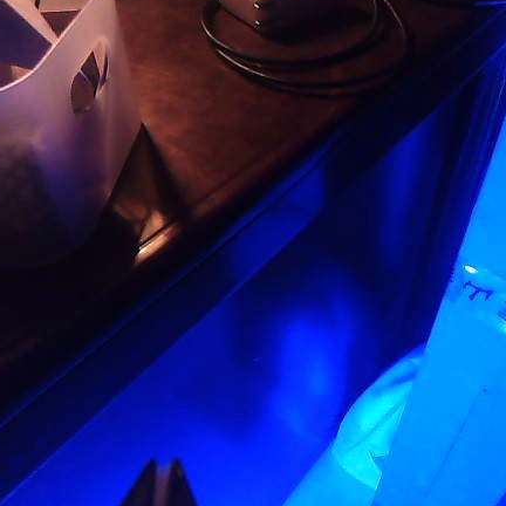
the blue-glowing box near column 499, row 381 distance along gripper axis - 10.5 in.
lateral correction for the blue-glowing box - Right.
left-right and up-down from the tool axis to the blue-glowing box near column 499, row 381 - Right: 9.4 in, down: 9.1 in.
